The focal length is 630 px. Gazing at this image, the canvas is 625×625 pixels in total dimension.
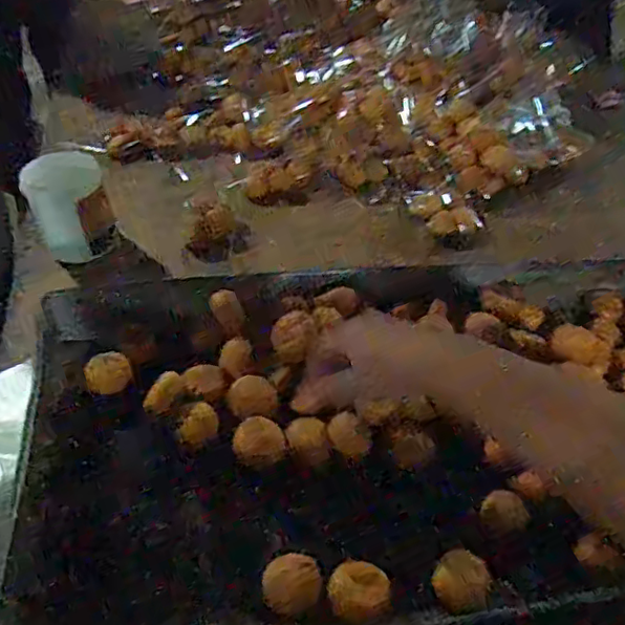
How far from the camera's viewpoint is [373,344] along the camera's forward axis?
24.61 inches

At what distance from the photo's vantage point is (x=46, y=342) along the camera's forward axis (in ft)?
2.033

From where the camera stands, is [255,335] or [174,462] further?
[255,335]

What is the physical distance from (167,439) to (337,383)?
16.9 cm

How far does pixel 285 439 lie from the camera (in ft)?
1.964

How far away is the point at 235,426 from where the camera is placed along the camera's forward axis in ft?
1.969

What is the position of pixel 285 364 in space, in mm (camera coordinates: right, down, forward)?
(-27, 52, 632)

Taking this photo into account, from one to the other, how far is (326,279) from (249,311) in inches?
3.42

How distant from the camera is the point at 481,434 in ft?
1.805

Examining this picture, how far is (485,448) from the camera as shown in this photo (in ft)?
1.794

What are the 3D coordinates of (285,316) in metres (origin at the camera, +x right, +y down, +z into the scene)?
(-0.027, 0.004, 0.646)

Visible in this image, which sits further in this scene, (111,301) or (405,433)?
(111,301)

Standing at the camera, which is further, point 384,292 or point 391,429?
point 384,292

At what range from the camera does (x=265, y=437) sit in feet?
1.959

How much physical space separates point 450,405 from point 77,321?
0.376 m

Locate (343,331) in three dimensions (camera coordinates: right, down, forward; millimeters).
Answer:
(32, 20, 644)

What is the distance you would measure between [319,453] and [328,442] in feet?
0.046

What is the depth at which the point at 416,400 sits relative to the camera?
584mm

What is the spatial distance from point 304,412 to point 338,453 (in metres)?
0.051

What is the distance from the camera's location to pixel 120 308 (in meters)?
0.654

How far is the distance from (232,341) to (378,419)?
6.47 inches
